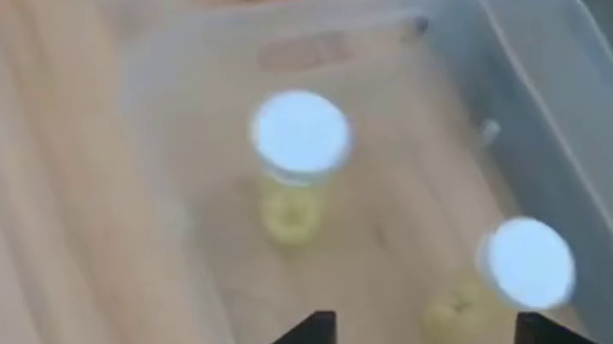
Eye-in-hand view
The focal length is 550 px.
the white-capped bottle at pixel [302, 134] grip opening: 22 millimeters
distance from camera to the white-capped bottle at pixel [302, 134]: 157 millimeters
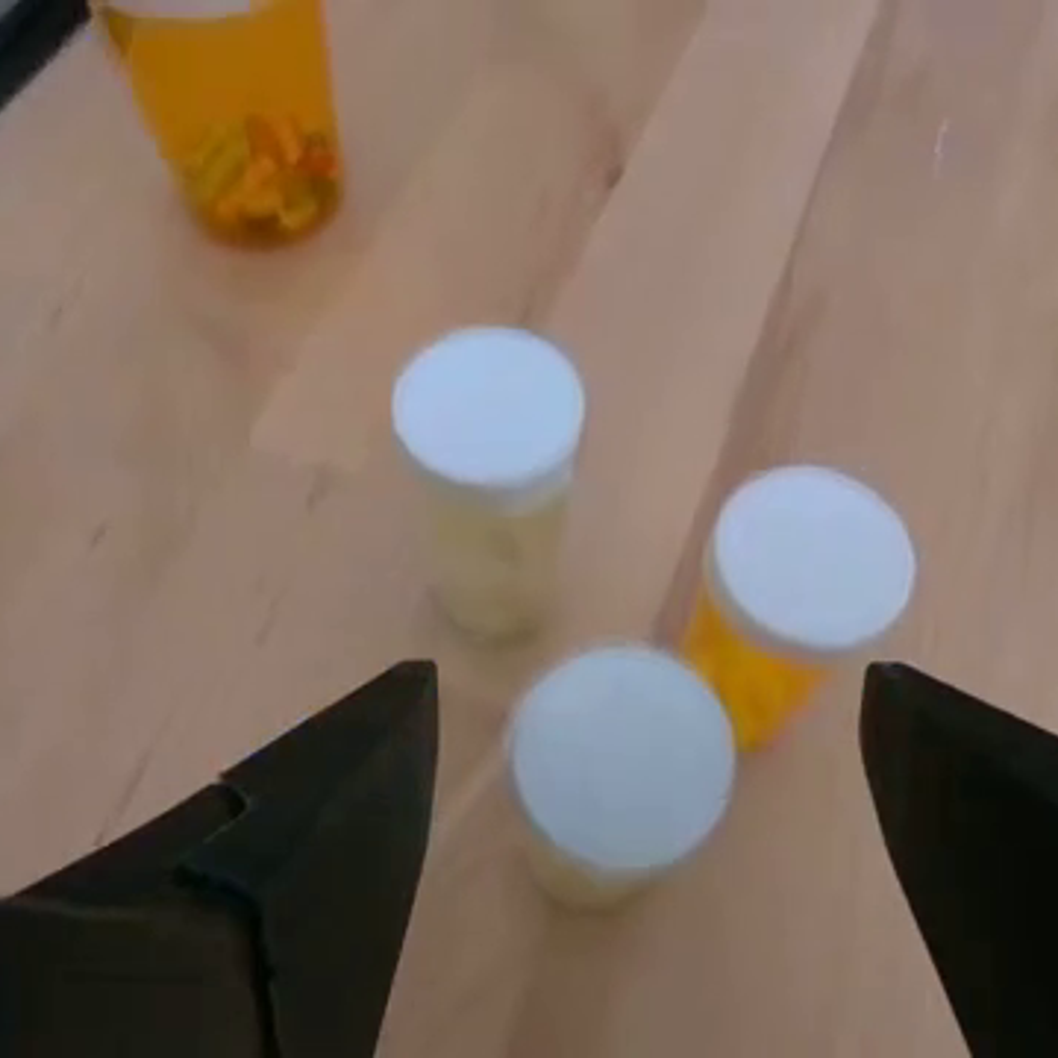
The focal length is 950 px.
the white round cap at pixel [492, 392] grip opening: 26 millimeters
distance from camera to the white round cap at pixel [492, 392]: 131 millimeters
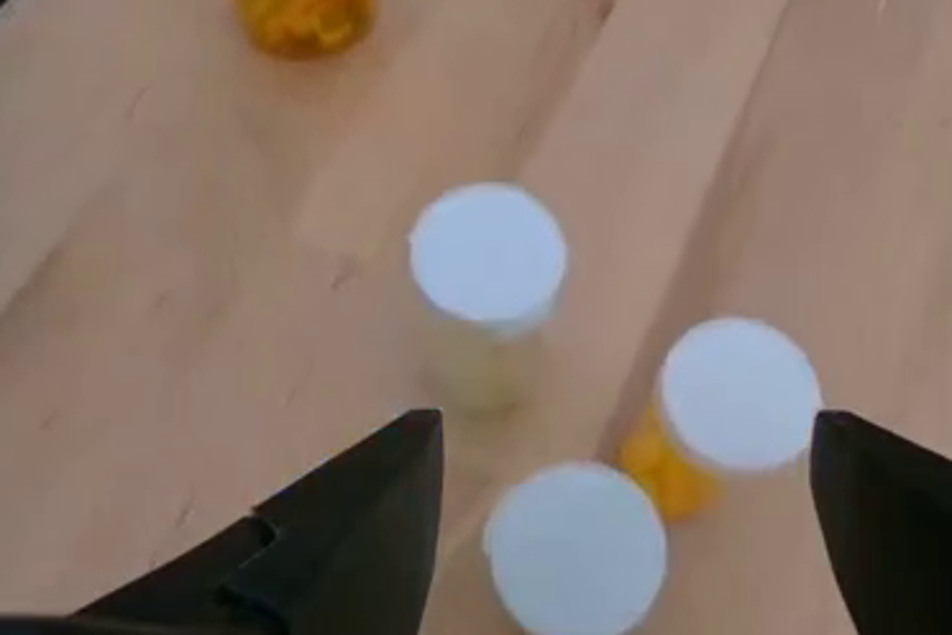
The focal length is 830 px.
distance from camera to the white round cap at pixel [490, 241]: 140 millimeters
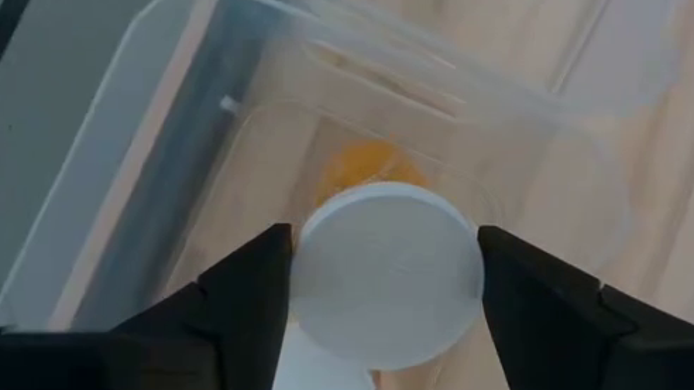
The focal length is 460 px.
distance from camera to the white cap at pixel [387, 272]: 96 millimeters
